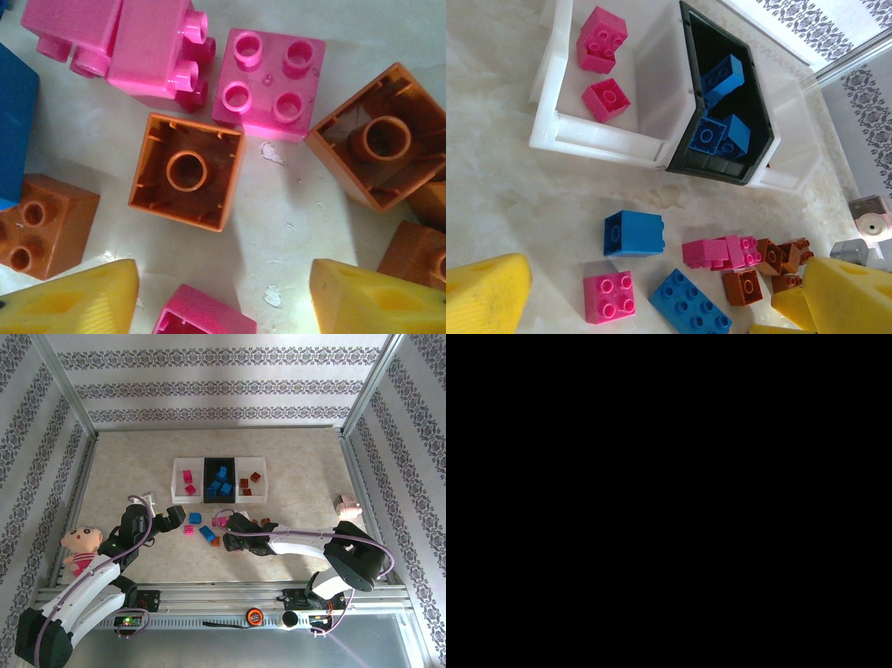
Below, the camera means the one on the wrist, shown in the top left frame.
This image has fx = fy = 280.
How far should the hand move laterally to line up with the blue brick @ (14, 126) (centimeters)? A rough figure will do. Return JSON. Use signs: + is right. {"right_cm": -8}
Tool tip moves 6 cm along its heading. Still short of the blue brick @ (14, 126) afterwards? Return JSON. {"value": false}
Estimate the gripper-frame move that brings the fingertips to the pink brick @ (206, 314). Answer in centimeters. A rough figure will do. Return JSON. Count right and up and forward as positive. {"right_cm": -1, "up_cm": -1, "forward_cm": -1}
